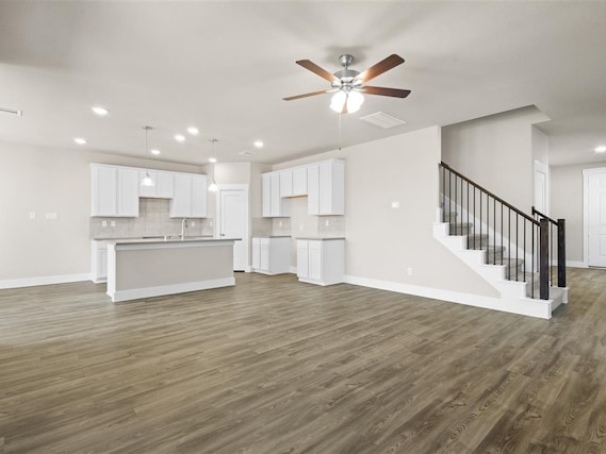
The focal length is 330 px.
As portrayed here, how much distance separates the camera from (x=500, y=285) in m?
4.51

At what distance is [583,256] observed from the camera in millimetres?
8311

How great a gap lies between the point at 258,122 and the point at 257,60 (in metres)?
2.03

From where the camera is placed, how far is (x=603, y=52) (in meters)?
2.92

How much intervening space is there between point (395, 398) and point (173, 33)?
11.0 feet

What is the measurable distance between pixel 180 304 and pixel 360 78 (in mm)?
4026

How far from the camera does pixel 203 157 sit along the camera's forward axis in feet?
26.2

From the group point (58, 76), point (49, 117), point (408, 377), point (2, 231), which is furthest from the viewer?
point (2, 231)

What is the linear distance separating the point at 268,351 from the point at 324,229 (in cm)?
442

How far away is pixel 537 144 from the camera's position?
5.29m

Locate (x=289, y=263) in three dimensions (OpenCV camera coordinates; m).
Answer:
(-0.34, 0.92, 8.31)

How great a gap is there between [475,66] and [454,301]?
3359 millimetres

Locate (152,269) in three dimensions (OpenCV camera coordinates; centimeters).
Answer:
(-250, 71, 557)

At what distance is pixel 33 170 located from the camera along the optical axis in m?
6.80

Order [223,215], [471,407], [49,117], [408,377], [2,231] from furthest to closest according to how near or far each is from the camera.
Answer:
[223,215], [2,231], [49,117], [408,377], [471,407]

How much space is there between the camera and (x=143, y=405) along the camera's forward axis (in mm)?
2243

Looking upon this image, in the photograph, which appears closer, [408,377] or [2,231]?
[408,377]

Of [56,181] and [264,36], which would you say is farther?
[56,181]

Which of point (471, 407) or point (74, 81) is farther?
point (74, 81)

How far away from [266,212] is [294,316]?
456 cm

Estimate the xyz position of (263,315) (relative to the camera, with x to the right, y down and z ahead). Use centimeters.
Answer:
(-52, 118, 438)

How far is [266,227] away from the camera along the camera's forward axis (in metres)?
8.86

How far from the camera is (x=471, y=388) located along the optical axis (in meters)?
2.39
